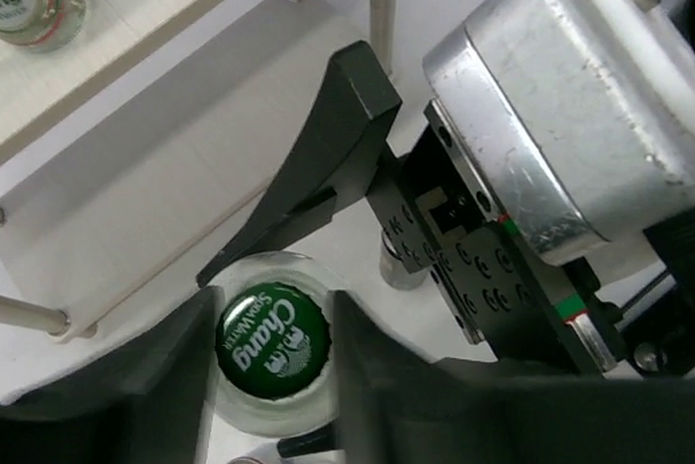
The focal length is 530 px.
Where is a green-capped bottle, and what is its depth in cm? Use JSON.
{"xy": [275, 331], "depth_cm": 12.5}
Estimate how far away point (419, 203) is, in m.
0.178
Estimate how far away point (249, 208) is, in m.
0.655
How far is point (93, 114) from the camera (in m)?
0.724
